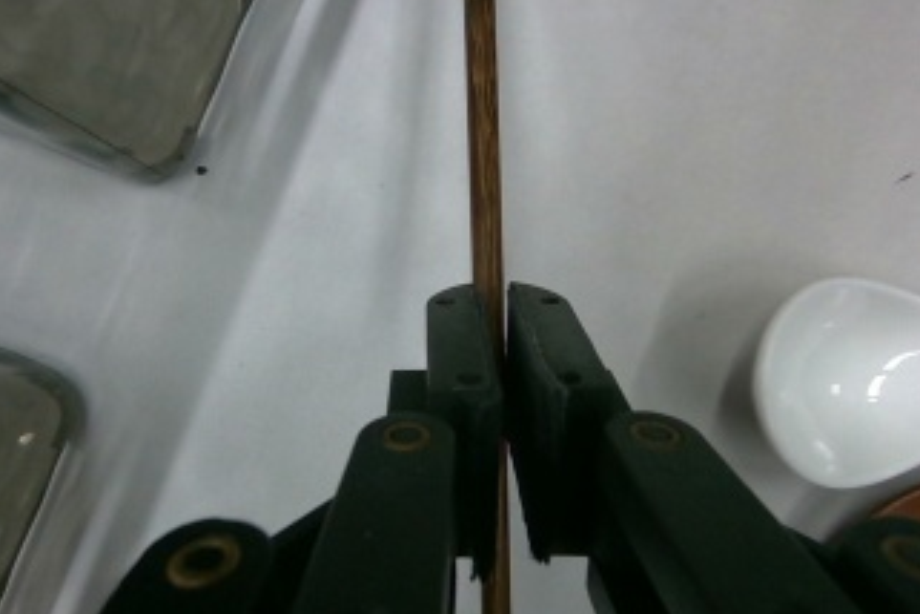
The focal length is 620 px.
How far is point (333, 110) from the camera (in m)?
0.141
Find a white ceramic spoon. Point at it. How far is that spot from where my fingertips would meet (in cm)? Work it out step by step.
Where the fingertips would meet: at (494, 334), depth: about 11.4 cm
White ceramic spoon: at (889, 377), depth: about 13.0 cm
Forward = object depth - fingertip depth = 13.0 - 11.4 = 1.6 cm
Right of the fingertips: about 8.5 cm
Down from the fingertips: about 1.0 cm
Straight-line distance = sqrt(forward^2 + right^2 + down^2) = sqrt(1.6^2 + 8.5^2 + 1.0^2) = 8.7 cm
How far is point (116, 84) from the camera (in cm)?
10.2
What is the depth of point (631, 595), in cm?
6.6
